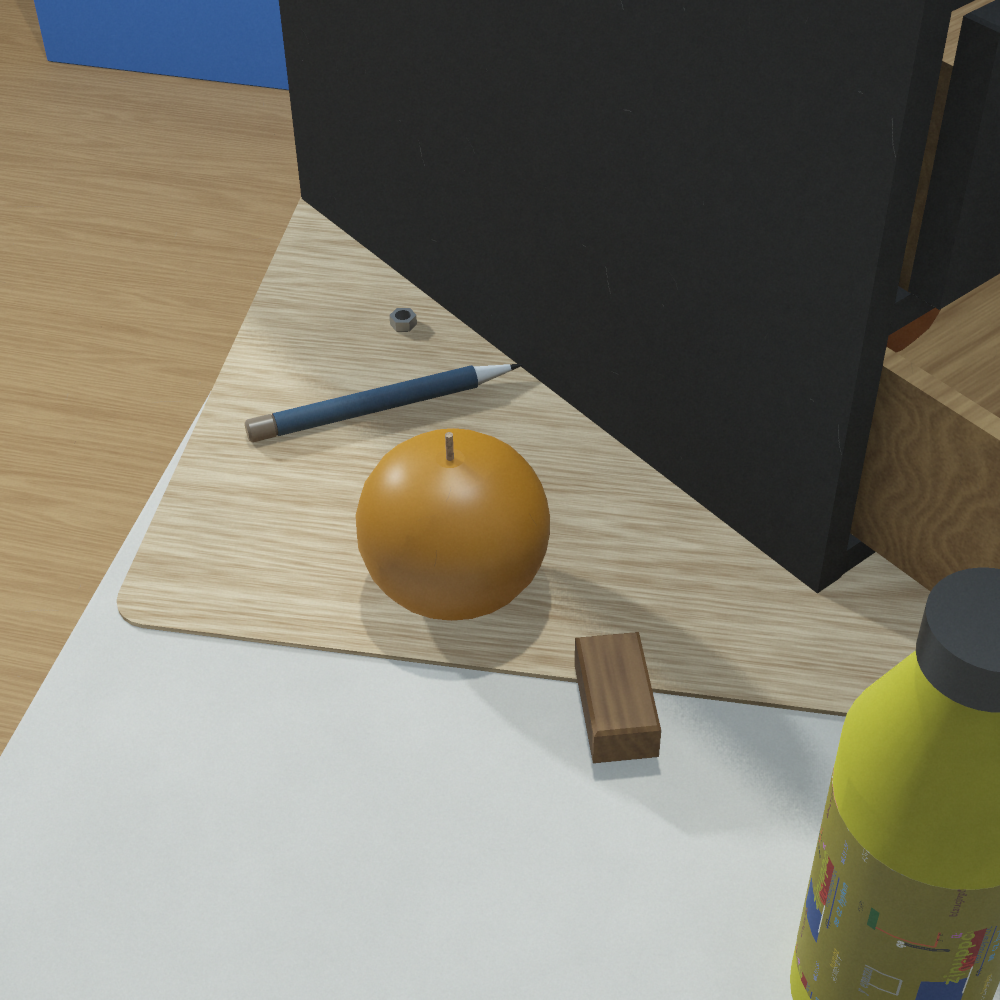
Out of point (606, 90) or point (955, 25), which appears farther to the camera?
point (955, 25)

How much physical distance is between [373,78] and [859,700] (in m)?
0.355

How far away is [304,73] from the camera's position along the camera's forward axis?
68.0cm

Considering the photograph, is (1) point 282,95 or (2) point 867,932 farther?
(1) point 282,95

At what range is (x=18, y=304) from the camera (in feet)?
7.076

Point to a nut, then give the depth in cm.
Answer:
(403, 319), 67.1 cm

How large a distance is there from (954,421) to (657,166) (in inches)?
4.86

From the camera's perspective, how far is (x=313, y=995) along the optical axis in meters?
0.455

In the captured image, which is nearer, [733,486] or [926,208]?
[926,208]

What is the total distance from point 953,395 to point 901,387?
1.7 cm

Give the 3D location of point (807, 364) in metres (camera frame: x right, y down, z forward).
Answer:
(0.096, -0.042, 0.507)

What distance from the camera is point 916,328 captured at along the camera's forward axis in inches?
23.37

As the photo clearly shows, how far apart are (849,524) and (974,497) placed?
51 millimetres

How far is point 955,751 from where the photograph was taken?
0.353 metres

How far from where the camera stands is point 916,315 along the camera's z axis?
0.496m

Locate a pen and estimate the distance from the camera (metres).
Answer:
(371, 401), 0.623 metres

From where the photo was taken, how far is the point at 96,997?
456 millimetres

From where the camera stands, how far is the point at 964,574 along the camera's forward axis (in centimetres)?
35.6

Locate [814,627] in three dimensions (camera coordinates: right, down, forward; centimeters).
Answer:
(10.6, 4.3, 54.8)
